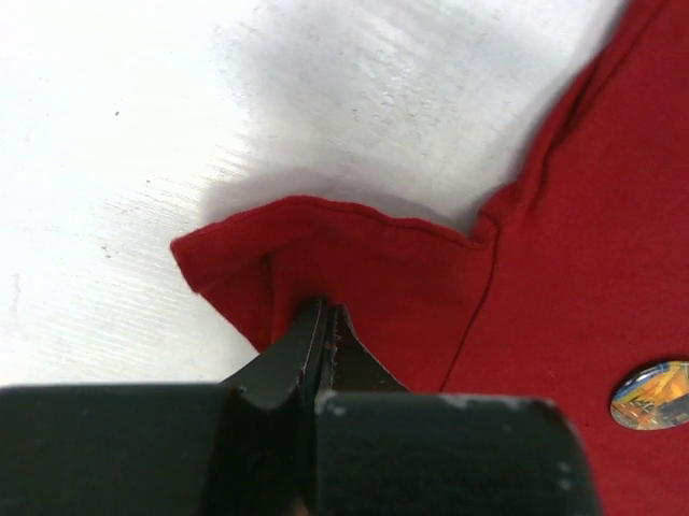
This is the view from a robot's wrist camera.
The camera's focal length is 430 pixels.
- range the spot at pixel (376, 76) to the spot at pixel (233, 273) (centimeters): 7.7
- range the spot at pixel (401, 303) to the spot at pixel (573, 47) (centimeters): 9.4
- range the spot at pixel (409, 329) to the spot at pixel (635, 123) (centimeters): 9.8
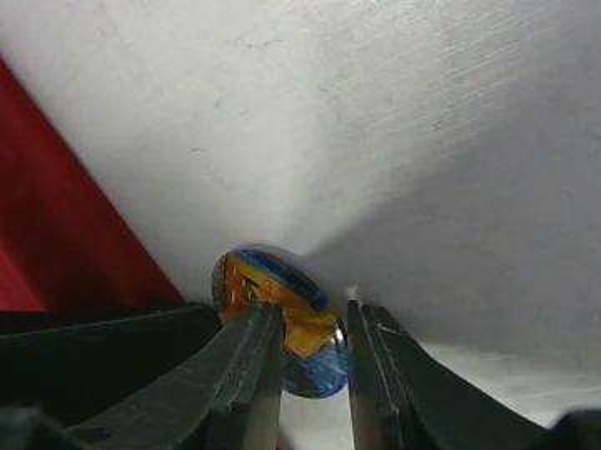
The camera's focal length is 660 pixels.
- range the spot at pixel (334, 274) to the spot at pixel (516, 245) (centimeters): 4.5
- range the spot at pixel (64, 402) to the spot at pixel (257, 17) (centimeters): 12.1
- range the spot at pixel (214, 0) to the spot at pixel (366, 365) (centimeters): 7.2
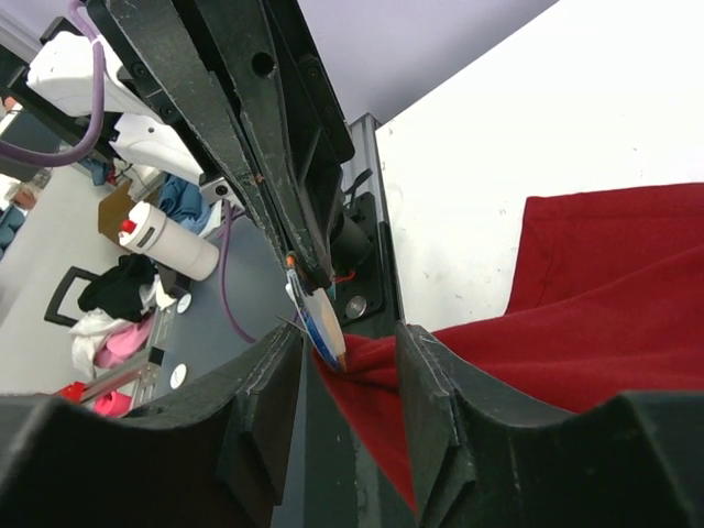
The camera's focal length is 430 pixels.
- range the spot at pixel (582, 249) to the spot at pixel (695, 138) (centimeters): 13.1
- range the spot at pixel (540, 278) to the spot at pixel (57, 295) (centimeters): 134.0
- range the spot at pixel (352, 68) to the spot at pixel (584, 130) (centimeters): 37.6
